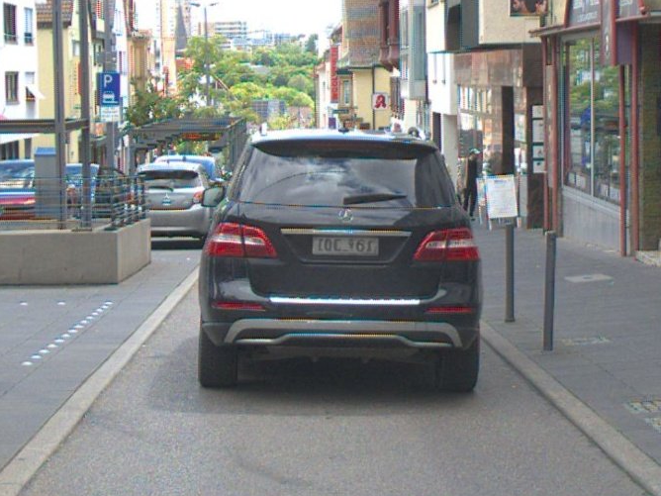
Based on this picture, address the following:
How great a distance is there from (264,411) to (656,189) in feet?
42.7

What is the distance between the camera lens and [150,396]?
34.1ft

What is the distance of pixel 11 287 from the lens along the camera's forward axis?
19.7 meters

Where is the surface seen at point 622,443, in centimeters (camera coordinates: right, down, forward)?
(161, 102, 885)

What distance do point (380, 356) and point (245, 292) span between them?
1001mm

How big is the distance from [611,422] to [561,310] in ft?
21.7

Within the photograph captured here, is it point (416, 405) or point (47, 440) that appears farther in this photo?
point (416, 405)

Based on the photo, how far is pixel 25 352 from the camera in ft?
41.9

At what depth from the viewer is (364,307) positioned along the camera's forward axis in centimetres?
992

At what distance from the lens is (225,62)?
229 feet

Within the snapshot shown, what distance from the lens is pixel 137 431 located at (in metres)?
9.15

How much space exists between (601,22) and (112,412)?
1461 centimetres

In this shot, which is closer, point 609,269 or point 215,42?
point 609,269

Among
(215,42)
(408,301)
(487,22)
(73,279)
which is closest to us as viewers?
(408,301)

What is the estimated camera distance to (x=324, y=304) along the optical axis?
9.85 m

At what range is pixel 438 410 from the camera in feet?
33.4

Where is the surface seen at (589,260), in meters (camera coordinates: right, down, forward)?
(3.64, 0.17, 22.47)

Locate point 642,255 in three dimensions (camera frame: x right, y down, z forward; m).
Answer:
(4.28, 0.10, 21.95)

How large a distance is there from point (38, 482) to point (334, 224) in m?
3.03

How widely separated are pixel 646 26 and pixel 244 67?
1953 inches

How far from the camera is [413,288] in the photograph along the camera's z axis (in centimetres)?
1016

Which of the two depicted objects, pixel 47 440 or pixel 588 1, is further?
pixel 588 1

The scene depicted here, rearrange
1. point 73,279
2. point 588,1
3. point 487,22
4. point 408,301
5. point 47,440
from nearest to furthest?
1. point 47,440
2. point 408,301
3. point 73,279
4. point 588,1
5. point 487,22
